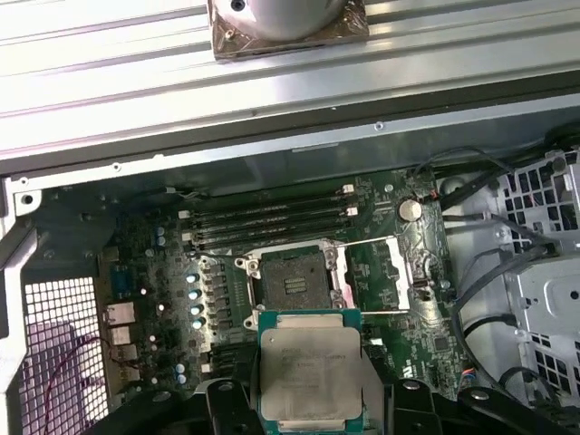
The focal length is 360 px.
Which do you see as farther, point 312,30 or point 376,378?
point 312,30

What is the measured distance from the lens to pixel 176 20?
374 millimetres

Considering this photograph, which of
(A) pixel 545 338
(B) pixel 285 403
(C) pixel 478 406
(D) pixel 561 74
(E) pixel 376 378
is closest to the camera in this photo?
(C) pixel 478 406

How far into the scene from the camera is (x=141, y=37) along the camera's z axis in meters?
0.373

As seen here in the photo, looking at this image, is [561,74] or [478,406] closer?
[478,406]

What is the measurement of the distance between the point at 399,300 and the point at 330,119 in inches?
7.96

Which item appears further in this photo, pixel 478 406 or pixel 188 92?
pixel 188 92

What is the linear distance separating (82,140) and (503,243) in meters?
0.426

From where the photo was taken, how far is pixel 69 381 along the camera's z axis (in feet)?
0.810

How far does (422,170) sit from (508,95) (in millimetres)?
145

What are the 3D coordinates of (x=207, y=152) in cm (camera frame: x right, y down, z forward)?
(-4.1, -3.6, 18.6)

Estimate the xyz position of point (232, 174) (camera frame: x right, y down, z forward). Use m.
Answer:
(-0.043, -0.036, 0.278)

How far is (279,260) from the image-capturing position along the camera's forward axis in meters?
0.327

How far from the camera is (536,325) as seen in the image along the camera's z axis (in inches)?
9.48

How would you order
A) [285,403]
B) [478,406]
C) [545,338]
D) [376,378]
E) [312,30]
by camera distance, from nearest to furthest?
[478,406], [376,378], [285,403], [545,338], [312,30]

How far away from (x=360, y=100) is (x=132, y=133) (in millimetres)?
233

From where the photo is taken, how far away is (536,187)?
289 mm

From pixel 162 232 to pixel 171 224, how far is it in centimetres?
1.2

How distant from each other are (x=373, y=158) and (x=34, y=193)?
22.5 centimetres

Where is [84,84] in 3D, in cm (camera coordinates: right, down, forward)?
(-21.0, -14.2, 36.9)

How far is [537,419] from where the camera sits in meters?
0.095

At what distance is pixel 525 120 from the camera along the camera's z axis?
24.0 centimetres

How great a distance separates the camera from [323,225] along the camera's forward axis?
328mm
